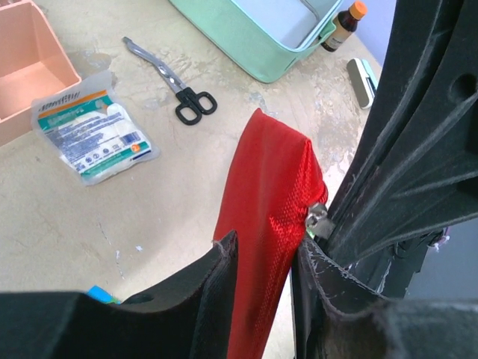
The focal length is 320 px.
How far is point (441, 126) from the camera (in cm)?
10.9
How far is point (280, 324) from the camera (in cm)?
40.7
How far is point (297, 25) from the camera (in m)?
0.602
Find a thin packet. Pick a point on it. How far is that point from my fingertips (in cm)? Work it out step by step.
Where the fingertips would meet: at (269, 237), depth ≈ 14.8 cm
Thin packet: at (82, 120), depth ≈ 35.6 cm
Forward = object depth - fingertip depth = 35.6 - 14.8 = 20.8 cm
Right of the fingertips ≈ -22.0 cm
Down from the fingertips ≈ -9.5 cm
Distance = sqrt(forward^2 + right^2 + down^2) = sqrt(20.8^2 + (-22.0)^2 + (-9.5)^2) = 31.7 cm
